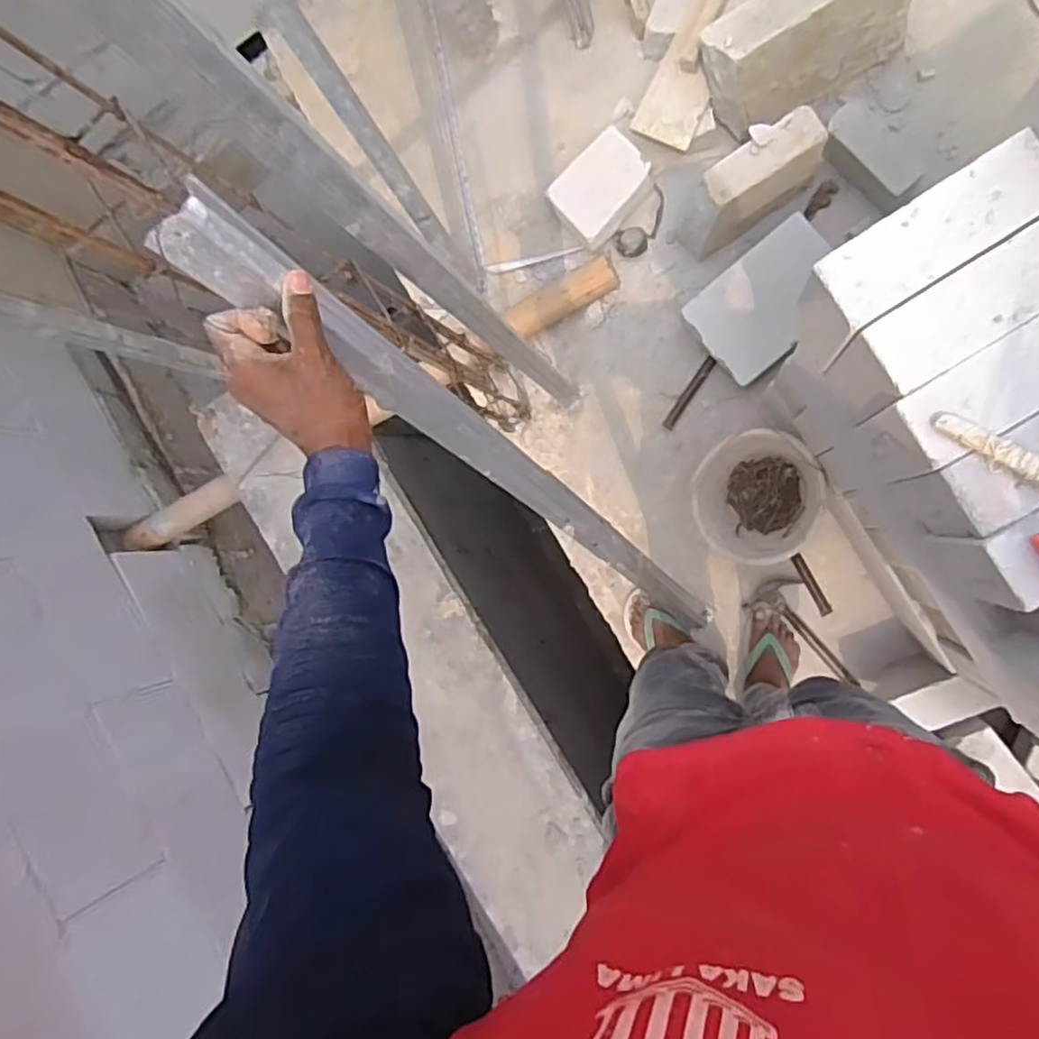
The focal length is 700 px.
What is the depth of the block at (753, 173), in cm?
132.2
